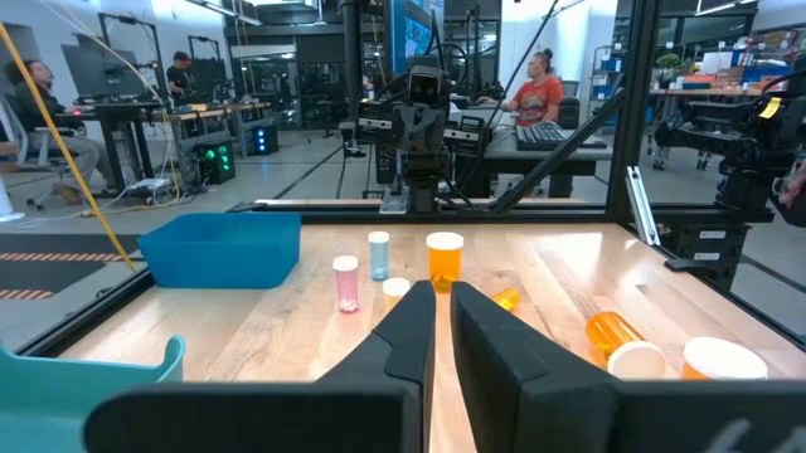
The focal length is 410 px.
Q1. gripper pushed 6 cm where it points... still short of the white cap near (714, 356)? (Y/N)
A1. Y.

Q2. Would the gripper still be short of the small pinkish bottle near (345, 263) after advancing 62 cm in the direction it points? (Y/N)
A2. N.

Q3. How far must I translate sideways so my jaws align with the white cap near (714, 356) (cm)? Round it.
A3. Right: 20 cm.

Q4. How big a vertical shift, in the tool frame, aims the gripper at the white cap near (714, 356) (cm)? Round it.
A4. Down: 12 cm.

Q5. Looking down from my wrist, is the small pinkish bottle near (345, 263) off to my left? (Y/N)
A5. Y.

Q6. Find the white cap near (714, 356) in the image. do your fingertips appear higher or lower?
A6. Higher.

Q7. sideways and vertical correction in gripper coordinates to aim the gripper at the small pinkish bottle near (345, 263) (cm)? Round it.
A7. Left: 8 cm; down: 13 cm.

